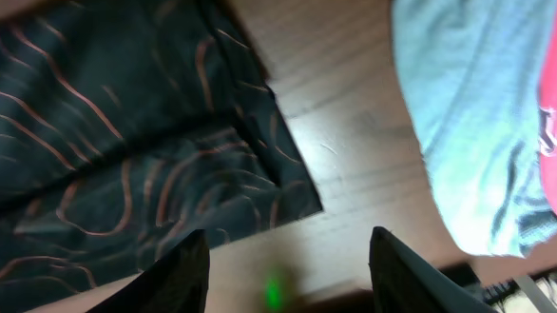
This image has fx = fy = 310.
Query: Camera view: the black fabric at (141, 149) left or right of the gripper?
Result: left
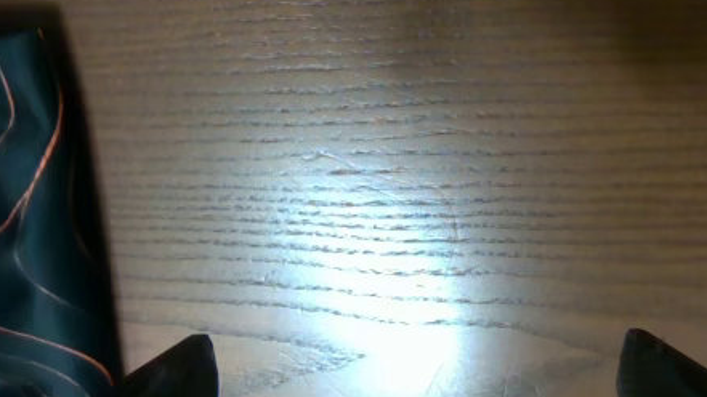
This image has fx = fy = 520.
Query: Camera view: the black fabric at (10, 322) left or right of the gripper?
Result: left
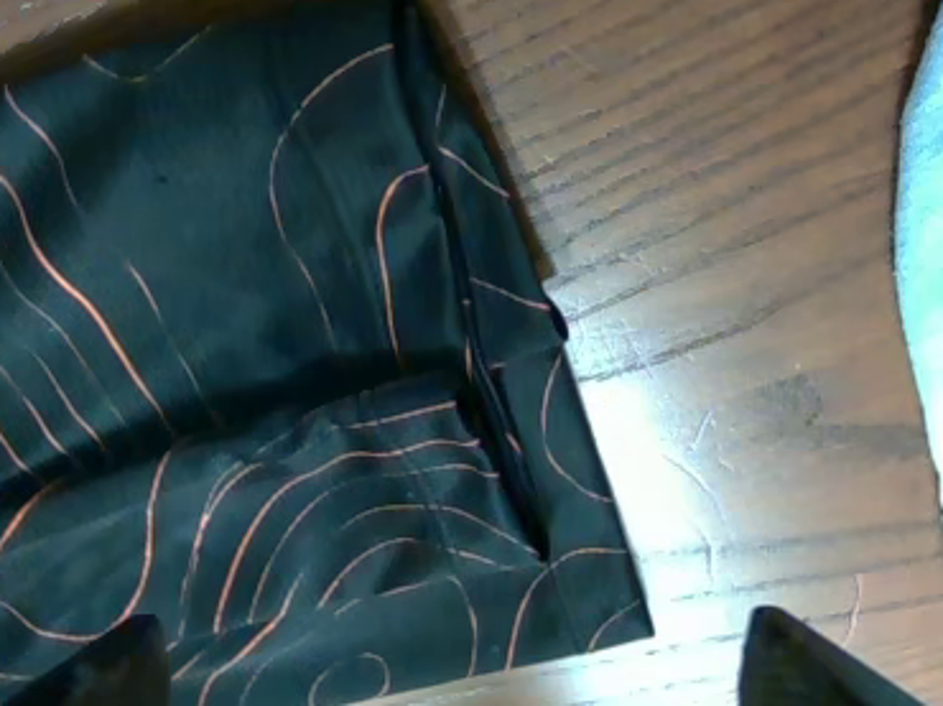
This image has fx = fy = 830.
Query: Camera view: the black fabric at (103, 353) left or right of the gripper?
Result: left
